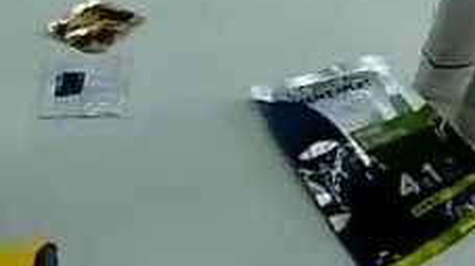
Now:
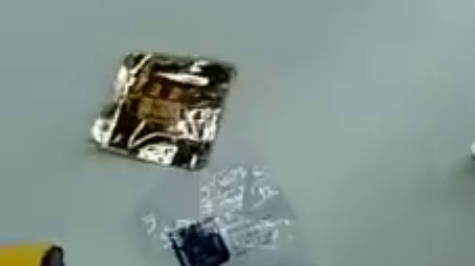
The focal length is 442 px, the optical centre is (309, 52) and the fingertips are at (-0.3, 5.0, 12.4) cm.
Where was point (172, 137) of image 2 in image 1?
[89, 34]
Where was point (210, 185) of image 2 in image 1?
[95, 62]
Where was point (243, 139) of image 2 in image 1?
[129, 51]
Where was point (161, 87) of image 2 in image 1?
[96, 11]
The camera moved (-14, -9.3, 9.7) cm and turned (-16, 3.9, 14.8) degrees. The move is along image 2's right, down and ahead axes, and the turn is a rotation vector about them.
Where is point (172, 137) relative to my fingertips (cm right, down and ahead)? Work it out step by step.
Match in image 1: (89, 34)
Lens distortion: large, but it mostly cancels out here
With the camera's turn undone = (89, 34) rotated by (16, -3.9, -14.8) degrees = (28, -29)
Shift in y = -29 - 137 = -166 px
Pixels from centre = -29 - 52 = -81 px
Depth = (focal length * move down - pixels from centre * move ahead) / shift = (442 * (-9.3) - (-81) * 9.7) / (-166) = (-4110.6 - (-785.7)) / (-166) = -3324.9 / (-166) = 20.0 cm
Right of the camera: about -6.5 cm
Down from the camera: about 4.0 cm
Offset = (right, down, depth) - fingertips = (-6.5, 4.0, 20.0) - (-0.3, 5.0, 12.4) = (-6.2, -1.0, 7.6) cm
Between the fingers? no
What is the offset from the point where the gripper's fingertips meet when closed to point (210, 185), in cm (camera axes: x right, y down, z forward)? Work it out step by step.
Match in image 1: (95, 62)
Lens distortion: large, but it mostly cancels out here
With the camera's turn undone = (95, 62) rotated by (16, -3.9, -14.8) degrees = (47, -2)
Shift in y = -2 - 185 = -187 px
Pixels from centre = -2 - 52 = -54 px
Depth = (focal length * move down - pixels from centre * move ahead) / shift = (442 * (-9.3) - (-54) * 9.7) / (-187) = (-4110.6 - (-523.8)) / (-187) = -3586.8 / (-187) = 19.2 cm
Right of the camera: about -4.5 cm
Down from the camera: about 6.1 cm
Offset = (right, down, depth) - fingertips = (-4.5, 6.1, 19.2) - (-0.3, 5.0, 12.4) = (-4.2, 1.1, 6.8) cm
Between the fingers? no
